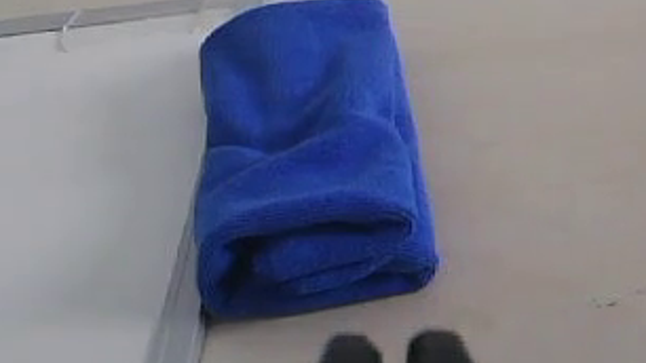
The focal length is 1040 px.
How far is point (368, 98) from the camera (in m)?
0.39
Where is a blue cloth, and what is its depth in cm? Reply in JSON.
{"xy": [313, 220], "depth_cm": 33.8}
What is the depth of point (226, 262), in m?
0.35
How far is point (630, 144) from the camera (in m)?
0.40
